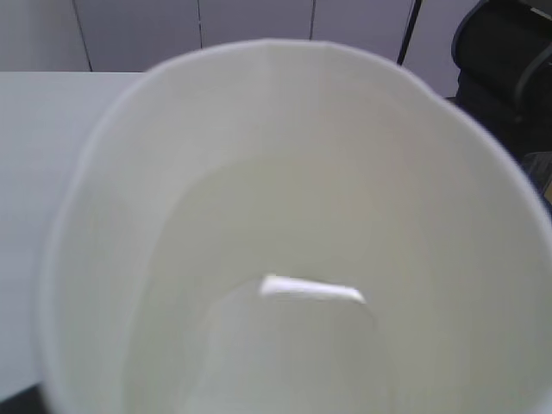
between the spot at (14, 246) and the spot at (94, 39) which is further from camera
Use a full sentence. In terms of distance to the camera, between the spot at (14, 246) and the spot at (94, 39) the larger belongs to the spot at (94, 39).
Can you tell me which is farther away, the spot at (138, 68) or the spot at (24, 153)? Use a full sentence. Of the spot at (138, 68) and the spot at (24, 153), the more remote from the camera is the spot at (138, 68).
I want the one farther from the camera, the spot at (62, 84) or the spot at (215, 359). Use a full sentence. Comparing the spot at (215, 359) and the spot at (62, 84), the more distant object is the spot at (62, 84).
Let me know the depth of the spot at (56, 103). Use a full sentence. The spot at (56, 103) appears at a camera distance of 0.450 metres.
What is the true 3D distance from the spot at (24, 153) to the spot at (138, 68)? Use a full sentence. A straight line from the spot at (24, 153) to the spot at (138, 68) would be 1.201 metres long.
